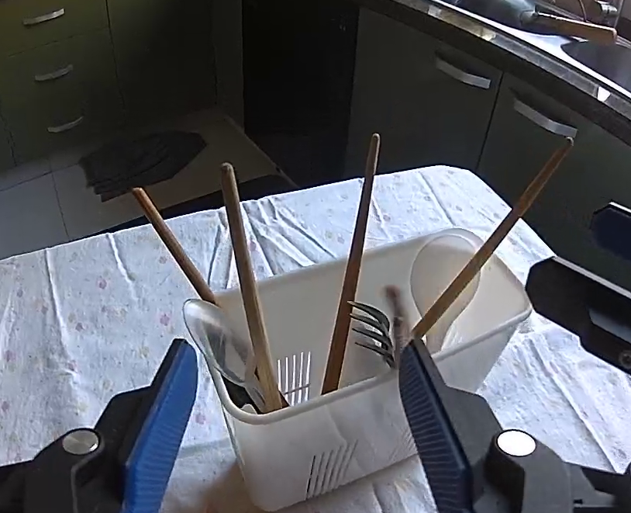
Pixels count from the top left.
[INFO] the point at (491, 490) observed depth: 7.2 centimeters
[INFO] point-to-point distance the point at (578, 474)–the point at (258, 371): 12.9 centimeters
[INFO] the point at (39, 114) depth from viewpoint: 150.9 centimeters
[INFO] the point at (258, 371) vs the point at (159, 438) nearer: The point at (159, 438)
